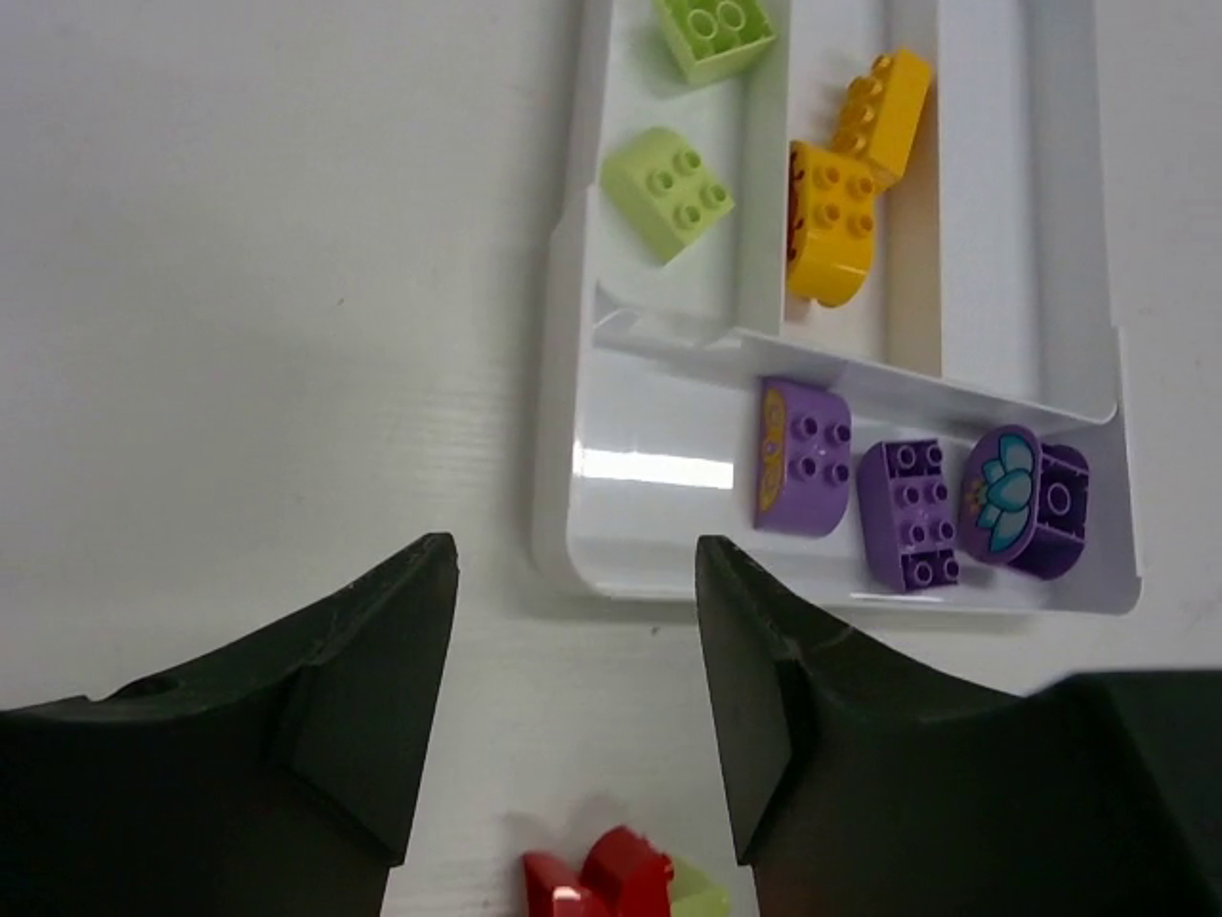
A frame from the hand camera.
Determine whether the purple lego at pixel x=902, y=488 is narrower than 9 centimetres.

yes

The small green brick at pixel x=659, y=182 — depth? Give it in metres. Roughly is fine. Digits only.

0.28

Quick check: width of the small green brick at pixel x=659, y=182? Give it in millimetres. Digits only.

36

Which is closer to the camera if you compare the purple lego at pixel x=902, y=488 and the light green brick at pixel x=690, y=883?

light green brick

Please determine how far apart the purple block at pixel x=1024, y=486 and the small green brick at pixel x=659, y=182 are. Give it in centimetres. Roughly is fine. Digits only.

19

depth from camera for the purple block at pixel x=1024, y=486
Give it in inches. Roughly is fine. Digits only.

12

